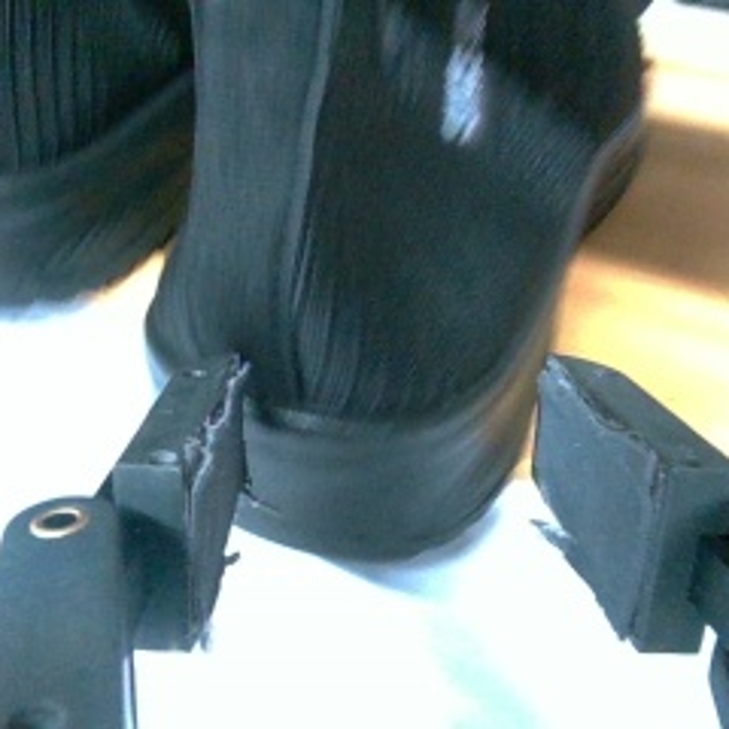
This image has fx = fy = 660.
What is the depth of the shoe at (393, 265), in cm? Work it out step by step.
Actual size ≈ 6.5 cm
Edges: (181, 234), (557, 289)
Size in the image = √((557 - 181)² + (289 - 234)²) = 380 px
Depth = focal length · actual size / size in the image = 660 · 6.5 / 380 = 11.3 cm
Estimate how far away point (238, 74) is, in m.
0.109
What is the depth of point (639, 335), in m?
0.180
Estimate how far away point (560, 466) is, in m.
0.092
